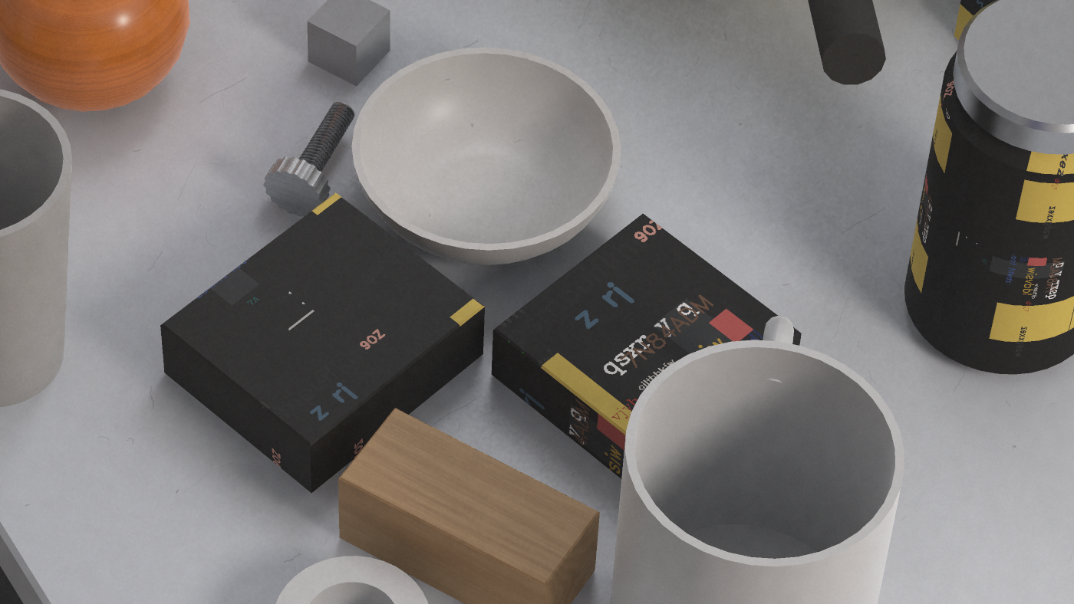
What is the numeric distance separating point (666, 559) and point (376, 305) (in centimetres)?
18.7

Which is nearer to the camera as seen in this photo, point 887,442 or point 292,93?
point 887,442

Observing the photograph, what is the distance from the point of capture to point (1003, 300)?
1.21 metres

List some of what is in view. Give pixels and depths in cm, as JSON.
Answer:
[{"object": "bolt", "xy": [305, 173], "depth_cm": 127.1}, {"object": "bowl", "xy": [485, 155], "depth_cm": 130.5}]

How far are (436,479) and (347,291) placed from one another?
9.4cm

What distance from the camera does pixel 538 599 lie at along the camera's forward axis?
45.34 inches

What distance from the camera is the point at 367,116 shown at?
1.28 m

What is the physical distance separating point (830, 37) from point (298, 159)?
223mm

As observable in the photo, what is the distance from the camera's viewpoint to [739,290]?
123.7 centimetres

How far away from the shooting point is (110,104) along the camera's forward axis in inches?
50.90

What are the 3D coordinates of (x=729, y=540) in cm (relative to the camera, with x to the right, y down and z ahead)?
(6.7, 8.4, 119.7)

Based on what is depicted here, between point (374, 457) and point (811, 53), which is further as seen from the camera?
point (811, 53)

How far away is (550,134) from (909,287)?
15.2 centimetres

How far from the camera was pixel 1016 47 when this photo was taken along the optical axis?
1.17 metres

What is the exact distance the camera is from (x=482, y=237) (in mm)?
1279

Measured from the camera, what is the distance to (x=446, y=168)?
1300 millimetres

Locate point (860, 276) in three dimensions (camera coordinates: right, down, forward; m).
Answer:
(0.121, -0.010, 1.279)
